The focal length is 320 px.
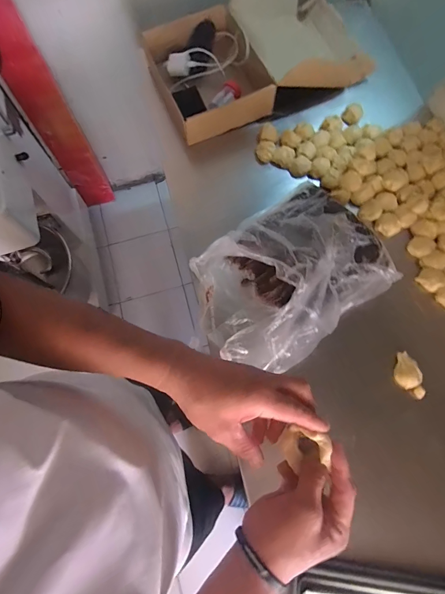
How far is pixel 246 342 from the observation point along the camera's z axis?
1.714 ft

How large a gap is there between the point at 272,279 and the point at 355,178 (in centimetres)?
27.6

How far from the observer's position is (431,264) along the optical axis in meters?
0.62

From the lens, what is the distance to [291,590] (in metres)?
0.46

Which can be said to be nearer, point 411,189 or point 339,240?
point 339,240

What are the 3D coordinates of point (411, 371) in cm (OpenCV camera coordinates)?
(31.7, 12.6, 55.7)

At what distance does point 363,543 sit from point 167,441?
328 millimetres

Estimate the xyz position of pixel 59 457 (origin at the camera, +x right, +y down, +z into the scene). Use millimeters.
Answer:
(-127, 125, 245)

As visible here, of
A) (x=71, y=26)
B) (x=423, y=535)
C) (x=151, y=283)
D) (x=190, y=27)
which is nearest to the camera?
(x=423, y=535)

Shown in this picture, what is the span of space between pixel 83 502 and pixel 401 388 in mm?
521

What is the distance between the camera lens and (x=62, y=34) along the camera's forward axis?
3.369ft

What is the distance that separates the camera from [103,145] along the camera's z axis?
1392mm

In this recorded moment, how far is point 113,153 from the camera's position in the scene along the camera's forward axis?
144.5 cm

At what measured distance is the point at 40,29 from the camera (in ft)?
3.29

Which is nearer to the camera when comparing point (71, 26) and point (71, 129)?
point (71, 26)

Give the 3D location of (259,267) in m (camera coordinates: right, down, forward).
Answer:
(0.070, -0.056, 0.625)

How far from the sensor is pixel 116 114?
4.337 feet

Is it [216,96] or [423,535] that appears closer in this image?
[423,535]

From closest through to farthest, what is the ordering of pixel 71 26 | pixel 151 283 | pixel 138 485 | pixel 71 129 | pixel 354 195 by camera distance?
pixel 138 485, pixel 354 195, pixel 71 26, pixel 71 129, pixel 151 283

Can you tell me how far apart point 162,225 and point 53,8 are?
0.82 meters

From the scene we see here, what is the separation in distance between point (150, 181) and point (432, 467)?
1.53m

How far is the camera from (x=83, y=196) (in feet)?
4.91

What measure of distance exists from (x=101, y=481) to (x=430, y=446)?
1.746 feet
